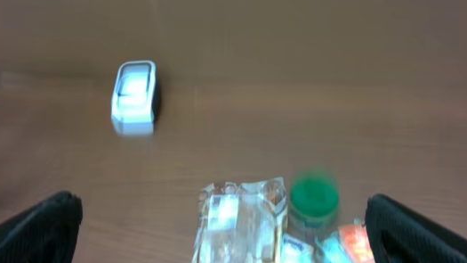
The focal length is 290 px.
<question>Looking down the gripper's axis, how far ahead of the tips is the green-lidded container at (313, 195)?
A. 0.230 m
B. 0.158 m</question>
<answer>A</answer>
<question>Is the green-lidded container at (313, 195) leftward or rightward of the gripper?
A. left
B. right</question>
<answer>B</answer>
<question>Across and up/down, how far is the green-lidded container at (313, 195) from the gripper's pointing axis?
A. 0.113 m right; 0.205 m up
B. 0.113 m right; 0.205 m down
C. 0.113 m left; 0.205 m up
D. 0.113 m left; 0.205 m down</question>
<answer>B</answer>
